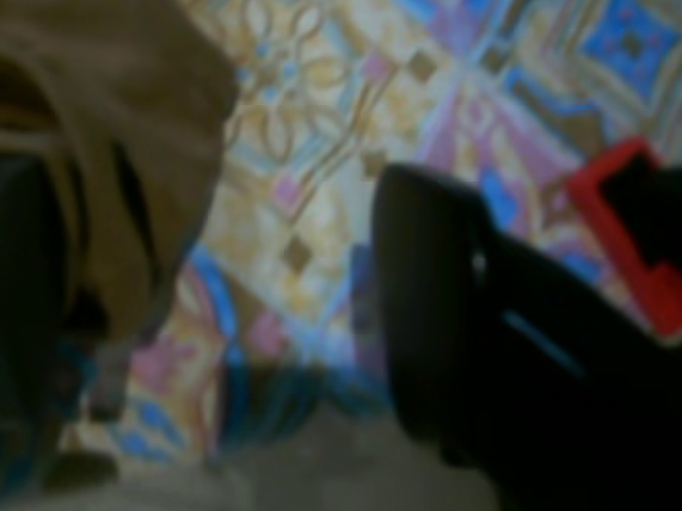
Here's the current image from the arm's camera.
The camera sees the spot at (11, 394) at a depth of 0.079 m.
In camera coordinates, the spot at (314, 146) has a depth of 0.170 m.
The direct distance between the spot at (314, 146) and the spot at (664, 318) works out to 0.113 m.
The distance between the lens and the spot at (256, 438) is 0.159 m.
